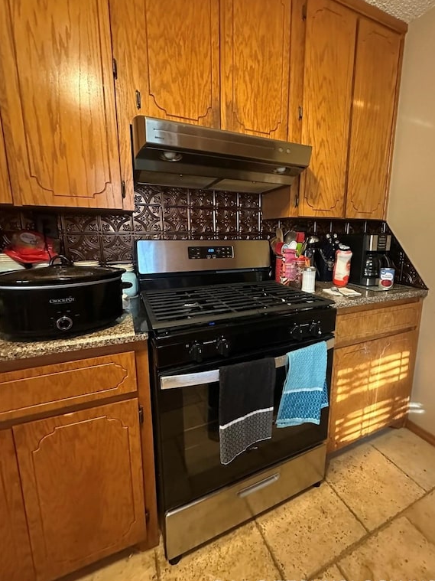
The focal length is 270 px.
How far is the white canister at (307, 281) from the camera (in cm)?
145.0
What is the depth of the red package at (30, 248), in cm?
119.0
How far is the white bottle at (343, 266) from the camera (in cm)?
161.0
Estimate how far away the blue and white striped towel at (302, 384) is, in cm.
116.7
